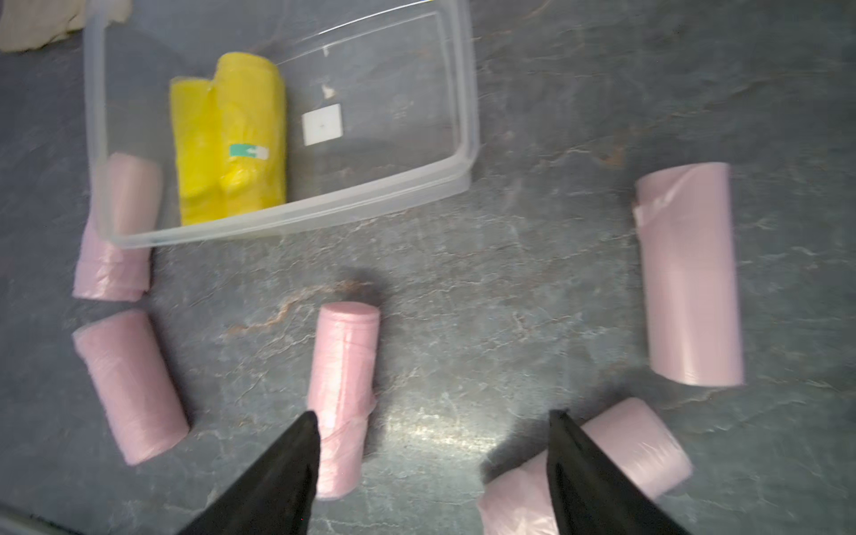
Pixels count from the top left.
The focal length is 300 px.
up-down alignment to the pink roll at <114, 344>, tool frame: down: 11.1 cm
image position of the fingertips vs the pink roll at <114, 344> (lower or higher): lower
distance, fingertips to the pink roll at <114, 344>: 36.9 cm
